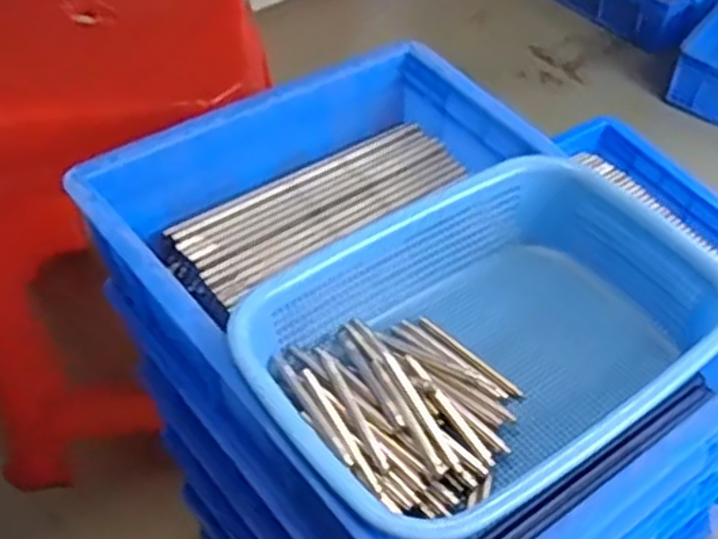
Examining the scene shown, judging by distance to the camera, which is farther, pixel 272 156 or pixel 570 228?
pixel 272 156

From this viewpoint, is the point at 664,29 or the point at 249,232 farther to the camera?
the point at 664,29

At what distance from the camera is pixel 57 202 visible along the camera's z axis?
799mm

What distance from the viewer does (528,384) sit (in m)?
0.540

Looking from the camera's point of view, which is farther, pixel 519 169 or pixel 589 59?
pixel 589 59

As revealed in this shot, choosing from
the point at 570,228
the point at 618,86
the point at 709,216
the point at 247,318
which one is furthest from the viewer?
the point at 618,86

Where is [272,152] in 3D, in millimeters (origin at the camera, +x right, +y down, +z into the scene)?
(-66, -90, 690)

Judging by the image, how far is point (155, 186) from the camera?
62.8 cm

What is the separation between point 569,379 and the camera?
531 mm

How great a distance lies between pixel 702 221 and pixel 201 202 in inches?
21.57

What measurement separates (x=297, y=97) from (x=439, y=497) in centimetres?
34.4

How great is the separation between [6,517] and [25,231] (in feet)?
1.186

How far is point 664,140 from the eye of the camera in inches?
57.84

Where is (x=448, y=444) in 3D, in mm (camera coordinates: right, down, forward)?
(54, 104, 481)

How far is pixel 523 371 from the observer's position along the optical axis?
54.8 cm

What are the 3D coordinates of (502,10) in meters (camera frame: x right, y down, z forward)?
(0.287, -0.499, 1.675)

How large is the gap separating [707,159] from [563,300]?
3.265 ft

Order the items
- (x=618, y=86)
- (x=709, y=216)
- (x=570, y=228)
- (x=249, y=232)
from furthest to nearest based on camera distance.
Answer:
(x=618, y=86) → (x=709, y=216) → (x=249, y=232) → (x=570, y=228)

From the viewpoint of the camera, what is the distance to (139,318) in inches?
25.16

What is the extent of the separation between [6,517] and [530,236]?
0.704m

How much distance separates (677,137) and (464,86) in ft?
3.059

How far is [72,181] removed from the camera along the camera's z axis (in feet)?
1.902

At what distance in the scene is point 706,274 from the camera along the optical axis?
50.5cm
